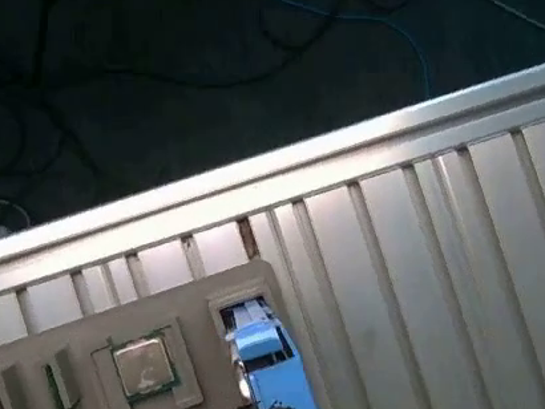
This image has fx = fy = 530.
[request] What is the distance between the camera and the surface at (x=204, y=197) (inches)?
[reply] ~14.1 in
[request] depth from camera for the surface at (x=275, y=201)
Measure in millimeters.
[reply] ~364 mm
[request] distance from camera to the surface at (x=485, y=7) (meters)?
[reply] ~1.276 m
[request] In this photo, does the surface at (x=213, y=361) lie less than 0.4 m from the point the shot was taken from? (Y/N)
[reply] Y
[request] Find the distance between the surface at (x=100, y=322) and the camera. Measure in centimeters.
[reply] ~33.7 cm
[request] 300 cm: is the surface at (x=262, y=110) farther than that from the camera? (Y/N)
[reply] N
